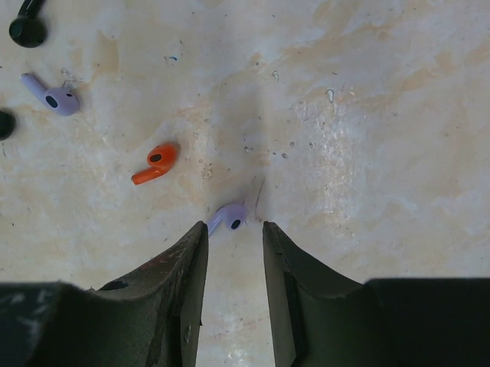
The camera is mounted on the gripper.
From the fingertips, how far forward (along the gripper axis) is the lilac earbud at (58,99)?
around 4.9 cm
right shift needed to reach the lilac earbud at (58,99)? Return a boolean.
false
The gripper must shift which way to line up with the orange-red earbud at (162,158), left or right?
left
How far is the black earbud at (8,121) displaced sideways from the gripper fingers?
12.6 cm to the left
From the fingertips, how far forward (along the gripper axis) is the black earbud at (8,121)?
around 5.1 cm
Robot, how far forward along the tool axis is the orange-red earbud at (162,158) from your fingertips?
around 3.1 cm
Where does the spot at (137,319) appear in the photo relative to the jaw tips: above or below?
below
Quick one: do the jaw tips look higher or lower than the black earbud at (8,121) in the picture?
lower
